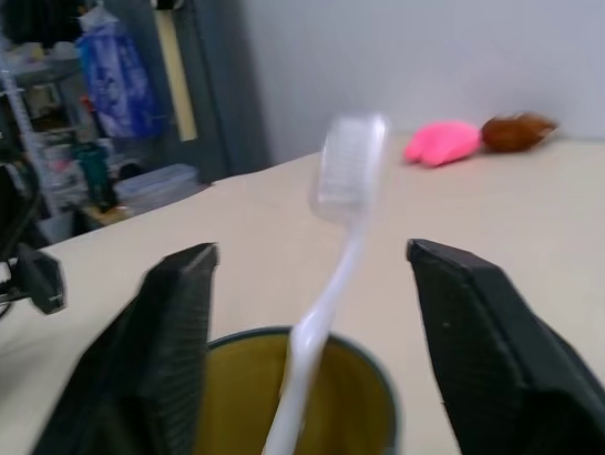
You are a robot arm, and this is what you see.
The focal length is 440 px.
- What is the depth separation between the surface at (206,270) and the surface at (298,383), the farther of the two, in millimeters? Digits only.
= 45
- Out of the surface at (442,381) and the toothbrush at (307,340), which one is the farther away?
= toothbrush at (307,340)
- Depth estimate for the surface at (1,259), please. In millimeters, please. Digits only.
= 222
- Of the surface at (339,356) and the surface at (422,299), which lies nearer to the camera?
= surface at (422,299)
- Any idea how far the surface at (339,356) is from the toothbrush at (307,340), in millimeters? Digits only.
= 11
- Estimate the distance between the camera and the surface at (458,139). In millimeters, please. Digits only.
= 642
